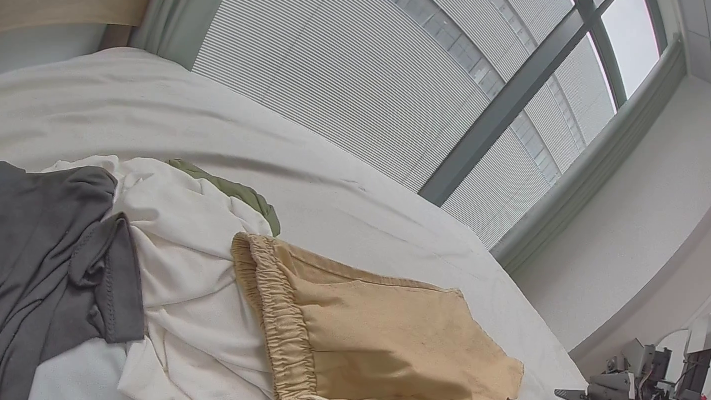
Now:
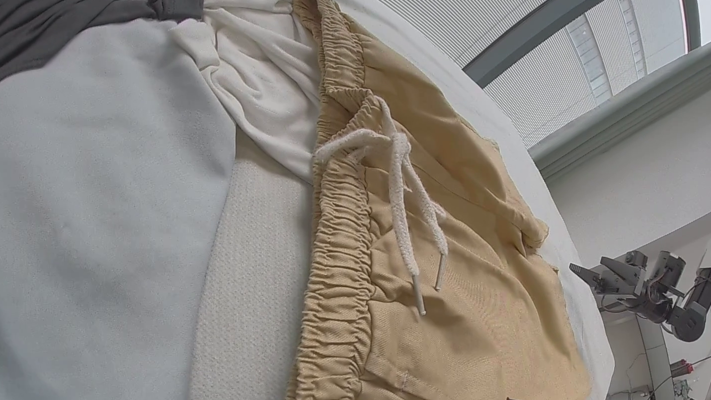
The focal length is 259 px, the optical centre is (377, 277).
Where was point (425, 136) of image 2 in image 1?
[382, 387]
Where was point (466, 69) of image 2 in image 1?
[423, 190]
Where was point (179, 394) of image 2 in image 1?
out of view
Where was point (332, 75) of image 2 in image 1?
[282, 379]
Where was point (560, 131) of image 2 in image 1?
[518, 224]
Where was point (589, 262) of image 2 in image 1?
[575, 339]
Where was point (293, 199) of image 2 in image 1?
out of view
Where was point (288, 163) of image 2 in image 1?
out of view
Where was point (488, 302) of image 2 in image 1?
out of view
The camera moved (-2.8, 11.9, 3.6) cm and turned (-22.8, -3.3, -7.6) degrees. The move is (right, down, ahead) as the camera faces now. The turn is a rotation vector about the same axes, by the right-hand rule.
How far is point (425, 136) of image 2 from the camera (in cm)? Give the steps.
In image 1: (382, 387)
Lens distortion: too large to triangulate
Estimated depth ≈ 18.5 cm
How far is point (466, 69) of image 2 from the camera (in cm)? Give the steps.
In image 1: (423, 190)
Lens distortion: too large to triangulate
Estimated depth ≈ 113.4 cm
